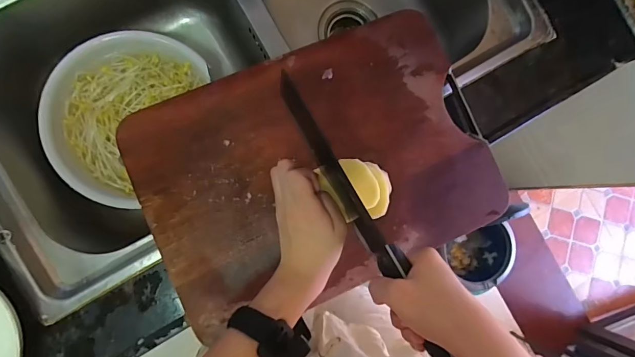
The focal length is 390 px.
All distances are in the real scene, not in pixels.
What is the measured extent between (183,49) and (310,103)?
0.236 metres

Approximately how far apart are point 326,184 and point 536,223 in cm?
132.7

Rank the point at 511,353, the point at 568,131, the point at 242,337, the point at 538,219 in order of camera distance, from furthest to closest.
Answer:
1. the point at 538,219
2. the point at 568,131
3. the point at 242,337
4. the point at 511,353

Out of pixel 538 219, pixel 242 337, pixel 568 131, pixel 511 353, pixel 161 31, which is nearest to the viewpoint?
pixel 511 353

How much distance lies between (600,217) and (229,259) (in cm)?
158.4

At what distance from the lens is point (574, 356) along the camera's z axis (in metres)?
1.337

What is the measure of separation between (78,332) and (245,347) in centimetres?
22.6

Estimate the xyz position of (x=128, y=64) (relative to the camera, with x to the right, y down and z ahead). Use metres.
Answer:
(-0.283, -0.172, 0.581)

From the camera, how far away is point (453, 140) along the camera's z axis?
46.4 cm

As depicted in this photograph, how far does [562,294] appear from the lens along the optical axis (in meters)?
1.404

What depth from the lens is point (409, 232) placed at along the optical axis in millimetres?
448

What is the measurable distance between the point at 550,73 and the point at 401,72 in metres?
0.218

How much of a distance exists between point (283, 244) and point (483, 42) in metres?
0.404

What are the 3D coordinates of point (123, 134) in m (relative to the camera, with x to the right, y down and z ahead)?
(-0.216, -0.049, 0.432)

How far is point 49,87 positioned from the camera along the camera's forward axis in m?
0.528

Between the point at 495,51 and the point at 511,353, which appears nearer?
the point at 511,353

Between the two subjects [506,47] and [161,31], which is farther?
[161,31]

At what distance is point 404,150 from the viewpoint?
459 millimetres

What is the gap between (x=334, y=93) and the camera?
1.503 ft

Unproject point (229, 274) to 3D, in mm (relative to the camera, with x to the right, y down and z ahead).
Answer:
(-96, 104, 419)

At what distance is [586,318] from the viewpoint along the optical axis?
4.607 feet

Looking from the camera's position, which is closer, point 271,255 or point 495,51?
point 271,255

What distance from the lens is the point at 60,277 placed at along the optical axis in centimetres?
43.7
